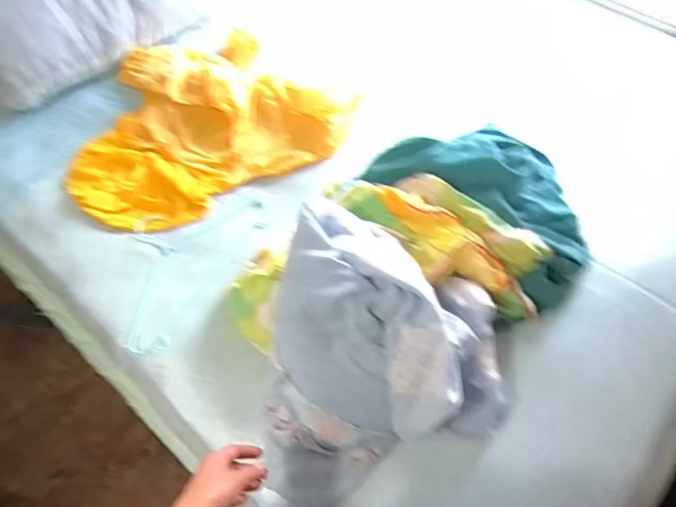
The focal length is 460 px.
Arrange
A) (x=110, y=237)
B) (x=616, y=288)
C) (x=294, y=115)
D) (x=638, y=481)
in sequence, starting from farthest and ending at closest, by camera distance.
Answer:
(x=294, y=115), (x=110, y=237), (x=616, y=288), (x=638, y=481)

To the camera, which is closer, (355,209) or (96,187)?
(355,209)

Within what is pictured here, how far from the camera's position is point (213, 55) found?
3.810 feet

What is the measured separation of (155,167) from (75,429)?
28.68 inches

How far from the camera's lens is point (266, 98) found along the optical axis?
106.4 cm

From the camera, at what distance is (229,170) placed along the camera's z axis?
40.00 inches

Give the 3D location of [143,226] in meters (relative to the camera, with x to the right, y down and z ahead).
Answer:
(-0.407, -0.056, 0.954)

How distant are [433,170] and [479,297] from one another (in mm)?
245

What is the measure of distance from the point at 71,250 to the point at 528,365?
2.924ft

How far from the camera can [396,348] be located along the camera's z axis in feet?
1.96

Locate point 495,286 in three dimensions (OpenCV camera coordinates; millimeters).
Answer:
(250, 52, 727)

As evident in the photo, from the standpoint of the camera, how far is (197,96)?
3.464 ft

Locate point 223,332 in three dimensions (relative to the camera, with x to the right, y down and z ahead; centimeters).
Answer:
(-20.9, 14.5, 83.4)

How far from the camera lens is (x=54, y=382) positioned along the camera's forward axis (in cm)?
126.9

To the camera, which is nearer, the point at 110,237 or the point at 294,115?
the point at 110,237

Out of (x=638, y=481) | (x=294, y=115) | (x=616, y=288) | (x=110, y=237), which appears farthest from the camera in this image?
(x=294, y=115)

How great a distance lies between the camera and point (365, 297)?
0.61 metres

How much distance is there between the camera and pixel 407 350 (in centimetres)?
58.8

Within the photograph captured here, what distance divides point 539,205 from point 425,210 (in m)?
0.24

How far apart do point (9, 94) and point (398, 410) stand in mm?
1131

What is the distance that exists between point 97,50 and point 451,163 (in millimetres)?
927

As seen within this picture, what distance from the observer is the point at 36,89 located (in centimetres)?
109.2

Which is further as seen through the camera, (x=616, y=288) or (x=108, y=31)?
(x=108, y=31)
